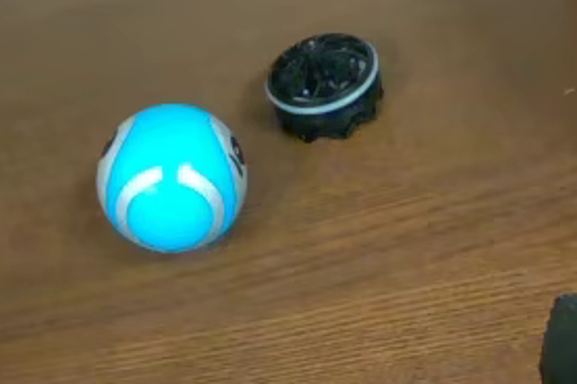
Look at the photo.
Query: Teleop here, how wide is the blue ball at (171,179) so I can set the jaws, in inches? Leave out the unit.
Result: 2.3
